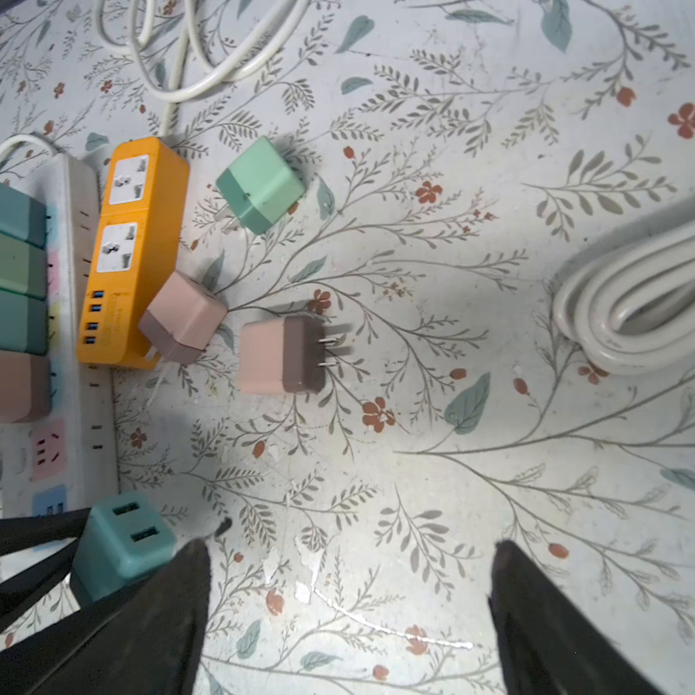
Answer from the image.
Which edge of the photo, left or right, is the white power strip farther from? right
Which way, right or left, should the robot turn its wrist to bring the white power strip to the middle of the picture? left
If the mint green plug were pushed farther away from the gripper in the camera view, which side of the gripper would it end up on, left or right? left
